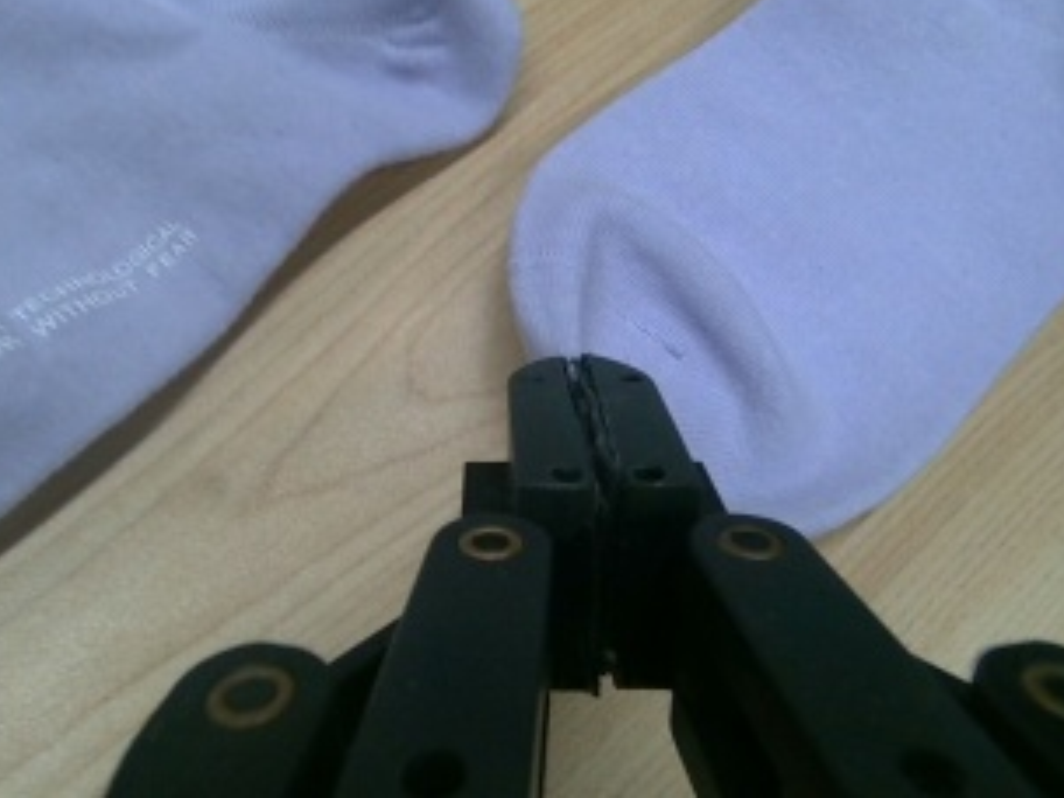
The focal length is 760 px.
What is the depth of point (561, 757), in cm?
11.1
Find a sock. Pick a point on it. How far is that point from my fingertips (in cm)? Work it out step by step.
Where the fingertips would meet: at (558, 428), depth: about 11.4 cm
Sock: at (817, 225), depth: about 13.6 cm
Ahead = object depth - fingertip depth = 13.6 - 11.4 = 2.2 cm
Right of the fingertips: about 4.9 cm
Down from the fingertips: about -3.5 cm
Distance = sqrt(ahead^2 + right^2 + down^2) = sqrt(2.2^2 + 4.9^2 + (-3.5)^2) = 6.4 cm
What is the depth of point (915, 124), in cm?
15.1
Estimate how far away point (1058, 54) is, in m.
0.164
